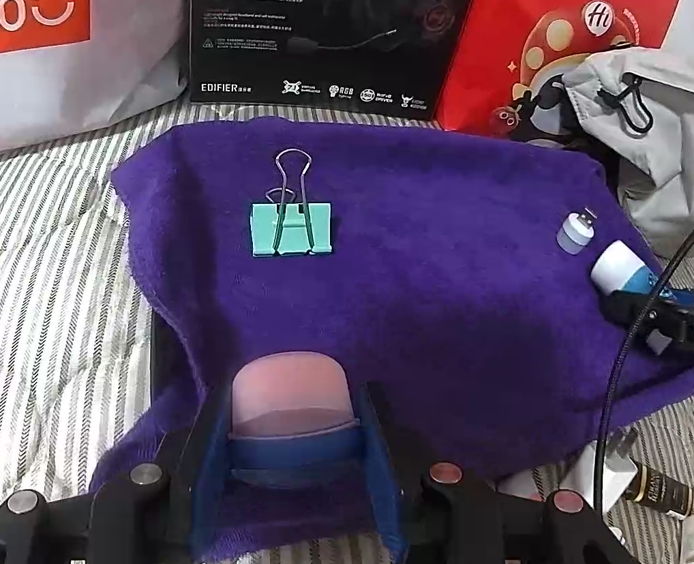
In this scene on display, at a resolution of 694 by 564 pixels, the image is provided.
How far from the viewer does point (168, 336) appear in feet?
0.47

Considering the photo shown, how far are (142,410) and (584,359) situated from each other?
0.24 m

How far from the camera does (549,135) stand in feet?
1.17

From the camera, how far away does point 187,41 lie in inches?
10.52

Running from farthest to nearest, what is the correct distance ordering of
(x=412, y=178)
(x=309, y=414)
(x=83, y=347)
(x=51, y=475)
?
(x=412, y=178), (x=83, y=347), (x=51, y=475), (x=309, y=414)

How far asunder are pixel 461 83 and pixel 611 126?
5.26 inches

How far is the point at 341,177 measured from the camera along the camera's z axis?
0.846 feet

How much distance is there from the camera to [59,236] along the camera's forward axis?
0.654ft

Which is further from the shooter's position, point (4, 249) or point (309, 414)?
point (4, 249)

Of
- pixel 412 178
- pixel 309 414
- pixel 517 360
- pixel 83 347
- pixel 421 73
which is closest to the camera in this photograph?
pixel 309 414

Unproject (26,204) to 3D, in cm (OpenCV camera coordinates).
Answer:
(-20.3, -5.1, 20.7)

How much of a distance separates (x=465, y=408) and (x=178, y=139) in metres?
0.21

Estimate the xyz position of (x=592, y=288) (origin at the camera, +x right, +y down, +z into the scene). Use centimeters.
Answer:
(17.6, 0.4, 26.2)

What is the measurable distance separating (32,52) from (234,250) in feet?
0.59

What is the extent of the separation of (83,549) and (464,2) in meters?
0.37

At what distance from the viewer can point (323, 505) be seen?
0.451 feet

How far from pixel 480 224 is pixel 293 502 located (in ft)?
0.69

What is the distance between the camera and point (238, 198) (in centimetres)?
23.0

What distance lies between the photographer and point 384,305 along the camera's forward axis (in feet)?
0.70

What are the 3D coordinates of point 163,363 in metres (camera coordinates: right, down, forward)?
(-0.065, 0.029, 0.137)

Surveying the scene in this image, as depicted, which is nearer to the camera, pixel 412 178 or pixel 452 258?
pixel 452 258

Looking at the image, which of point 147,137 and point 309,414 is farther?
point 147,137

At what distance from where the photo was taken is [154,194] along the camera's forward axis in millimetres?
185
